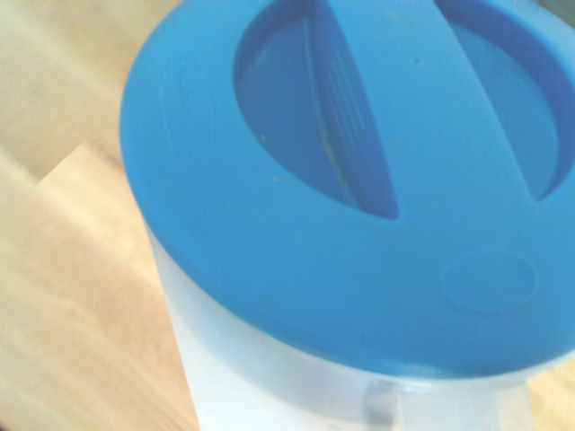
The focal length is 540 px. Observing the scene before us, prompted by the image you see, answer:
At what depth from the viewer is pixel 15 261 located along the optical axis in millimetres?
422

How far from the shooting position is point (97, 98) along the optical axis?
453 millimetres

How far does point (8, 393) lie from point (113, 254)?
0.13 metres

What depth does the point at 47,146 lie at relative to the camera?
0.44 metres

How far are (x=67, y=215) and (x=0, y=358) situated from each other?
0.12 metres

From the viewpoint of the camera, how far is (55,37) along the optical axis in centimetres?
45.3

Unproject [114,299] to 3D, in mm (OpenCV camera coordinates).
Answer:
(-137, 66, 433)

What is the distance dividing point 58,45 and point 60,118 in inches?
2.44

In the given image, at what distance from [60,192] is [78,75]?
99mm

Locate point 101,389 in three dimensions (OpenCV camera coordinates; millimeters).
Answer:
(-143, 133, 423)

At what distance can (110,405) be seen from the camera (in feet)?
1.39

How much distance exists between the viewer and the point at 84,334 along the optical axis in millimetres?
425

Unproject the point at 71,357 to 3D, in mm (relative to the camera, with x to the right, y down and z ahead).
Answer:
(-166, 108, 421)

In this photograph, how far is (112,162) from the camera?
1.468 feet

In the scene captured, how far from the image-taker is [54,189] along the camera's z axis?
43.6 cm

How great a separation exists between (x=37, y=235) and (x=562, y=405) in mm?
464

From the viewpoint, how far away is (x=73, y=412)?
0.42 m
